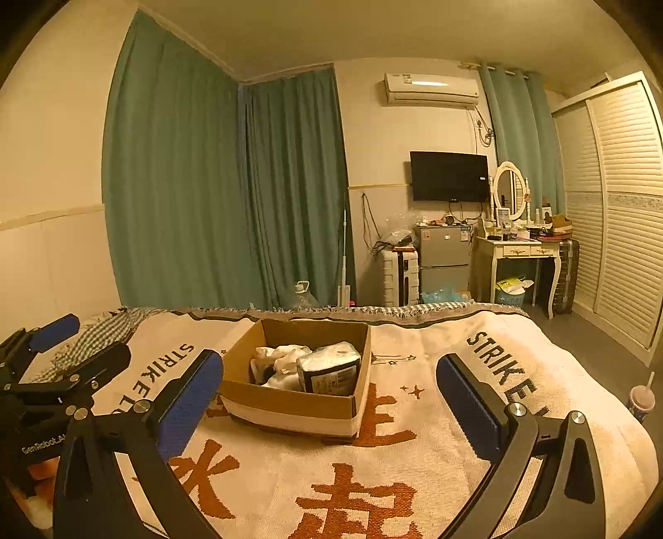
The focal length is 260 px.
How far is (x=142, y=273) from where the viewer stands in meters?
1.020

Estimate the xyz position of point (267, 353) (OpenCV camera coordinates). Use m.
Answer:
(-0.116, 0.137, 0.438)

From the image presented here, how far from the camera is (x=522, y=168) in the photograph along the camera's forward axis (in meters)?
1.675

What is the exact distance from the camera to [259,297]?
2.323 m

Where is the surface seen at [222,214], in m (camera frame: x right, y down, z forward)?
(-0.826, -0.479, 1.785)

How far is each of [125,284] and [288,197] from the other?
5.332ft

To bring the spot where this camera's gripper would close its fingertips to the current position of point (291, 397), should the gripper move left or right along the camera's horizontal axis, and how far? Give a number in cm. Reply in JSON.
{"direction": "left", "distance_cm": 5.0}

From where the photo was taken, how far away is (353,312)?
0.707 metres

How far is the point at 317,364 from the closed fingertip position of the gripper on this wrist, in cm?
24.4

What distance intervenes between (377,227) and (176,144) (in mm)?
1675

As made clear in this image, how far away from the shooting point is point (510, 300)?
1.647 meters

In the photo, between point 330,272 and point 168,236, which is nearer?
point 168,236

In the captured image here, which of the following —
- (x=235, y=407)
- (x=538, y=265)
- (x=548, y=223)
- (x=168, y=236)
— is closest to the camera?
(x=235, y=407)

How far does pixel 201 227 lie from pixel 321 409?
157.3cm

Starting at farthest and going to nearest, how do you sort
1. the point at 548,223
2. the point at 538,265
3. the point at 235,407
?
the point at 538,265 → the point at 548,223 → the point at 235,407

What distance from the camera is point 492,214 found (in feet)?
6.048

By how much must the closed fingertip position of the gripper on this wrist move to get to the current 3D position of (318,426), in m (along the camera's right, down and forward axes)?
(-0.018, 0.166, 0.178)

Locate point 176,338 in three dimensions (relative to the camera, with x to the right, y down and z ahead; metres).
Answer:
(-0.433, 0.169, 0.607)

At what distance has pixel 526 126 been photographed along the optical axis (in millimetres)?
1537

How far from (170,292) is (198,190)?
705 mm

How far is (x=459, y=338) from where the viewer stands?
19.33 inches

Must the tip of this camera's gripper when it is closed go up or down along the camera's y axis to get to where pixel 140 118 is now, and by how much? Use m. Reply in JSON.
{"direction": "up", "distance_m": 0.874}

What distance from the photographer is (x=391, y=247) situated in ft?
6.149

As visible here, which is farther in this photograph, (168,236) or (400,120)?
(400,120)

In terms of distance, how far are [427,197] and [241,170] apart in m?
1.643

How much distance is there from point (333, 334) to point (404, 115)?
7.050ft

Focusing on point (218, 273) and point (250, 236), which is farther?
point (250, 236)
